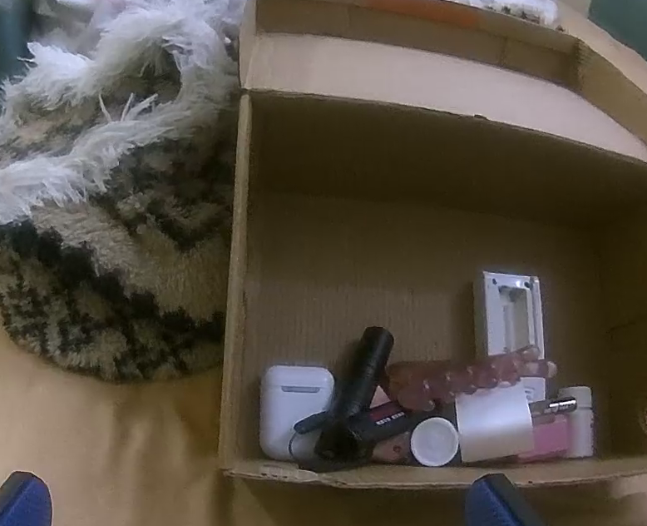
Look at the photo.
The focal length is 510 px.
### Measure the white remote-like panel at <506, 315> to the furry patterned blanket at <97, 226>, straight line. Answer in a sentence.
From the white remote-like panel at <506, 315> to the furry patterned blanket at <97, 226> it is 10.3 in.

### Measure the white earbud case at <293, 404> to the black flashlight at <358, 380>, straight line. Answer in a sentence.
From the white earbud case at <293, 404> to the black flashlight at <358, 380> it is 1.5 in.

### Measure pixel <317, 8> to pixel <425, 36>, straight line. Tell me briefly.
From pixel <317, 8> to pixel <425, 36> it is 3.6 in.

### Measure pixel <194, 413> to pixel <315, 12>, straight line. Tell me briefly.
From pixel <194, 413> to pixel <315, 12> it is 12.4 in.

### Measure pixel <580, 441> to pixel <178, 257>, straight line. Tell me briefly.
From pixel <580, 441> to pixel <178, 257> it is 11.1 in.

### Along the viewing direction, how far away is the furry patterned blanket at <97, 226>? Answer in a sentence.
The depth of the furry patterned blanket at <97, 226> is 11.2 in.

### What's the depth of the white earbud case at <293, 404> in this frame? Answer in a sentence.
The white earbud case at <293, 404> appears at a camera distance of 11.0 in.

